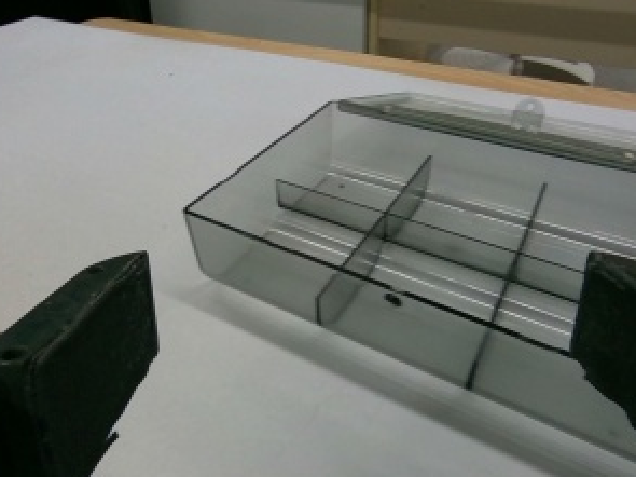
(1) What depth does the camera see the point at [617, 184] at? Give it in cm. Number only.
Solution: 21.4
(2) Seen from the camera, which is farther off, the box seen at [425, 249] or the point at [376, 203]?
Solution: point at [376, 203]
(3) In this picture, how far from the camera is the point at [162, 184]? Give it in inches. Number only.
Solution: 11.1
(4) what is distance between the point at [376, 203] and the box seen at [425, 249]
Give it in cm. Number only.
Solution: 5.4
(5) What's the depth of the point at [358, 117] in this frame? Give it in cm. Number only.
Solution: 26.3
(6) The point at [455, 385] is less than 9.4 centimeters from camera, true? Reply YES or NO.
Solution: NO
